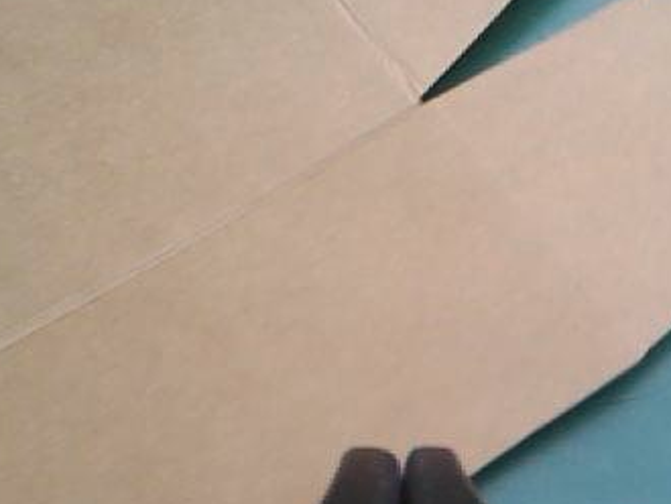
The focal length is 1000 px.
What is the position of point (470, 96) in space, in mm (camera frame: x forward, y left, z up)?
(287, -39, 45)

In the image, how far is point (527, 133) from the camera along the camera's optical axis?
0.921ft

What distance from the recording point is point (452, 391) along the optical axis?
0.244 metres

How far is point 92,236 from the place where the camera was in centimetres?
27.1

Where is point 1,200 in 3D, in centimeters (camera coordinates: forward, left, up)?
(27.8, 9.0, 1.4)

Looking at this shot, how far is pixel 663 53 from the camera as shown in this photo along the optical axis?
0.958ft

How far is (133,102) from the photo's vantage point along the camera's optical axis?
290 mm

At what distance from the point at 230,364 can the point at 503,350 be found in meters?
0.068

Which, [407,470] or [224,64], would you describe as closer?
[407,470]

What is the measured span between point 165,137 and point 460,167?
0.083 m

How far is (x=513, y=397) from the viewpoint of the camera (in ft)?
0.798

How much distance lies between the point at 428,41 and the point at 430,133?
31 millimetres

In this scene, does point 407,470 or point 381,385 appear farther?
point 381,385

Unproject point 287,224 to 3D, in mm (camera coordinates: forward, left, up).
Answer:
(270, 13, 7)

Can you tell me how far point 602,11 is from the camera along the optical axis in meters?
0.301

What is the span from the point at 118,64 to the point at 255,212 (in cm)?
6.5

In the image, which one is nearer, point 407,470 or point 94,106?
point 407,470

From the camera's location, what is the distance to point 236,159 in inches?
11.00

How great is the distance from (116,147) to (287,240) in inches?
2.24

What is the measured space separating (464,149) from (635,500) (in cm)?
10.4

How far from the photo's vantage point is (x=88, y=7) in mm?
307
